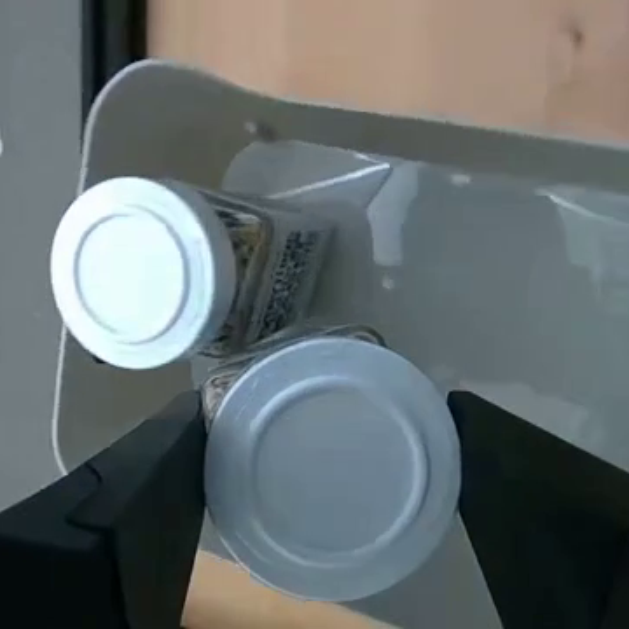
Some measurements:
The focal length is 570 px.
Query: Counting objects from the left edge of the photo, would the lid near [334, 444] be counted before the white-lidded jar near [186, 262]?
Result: no
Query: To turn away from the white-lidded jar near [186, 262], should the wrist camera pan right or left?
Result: right
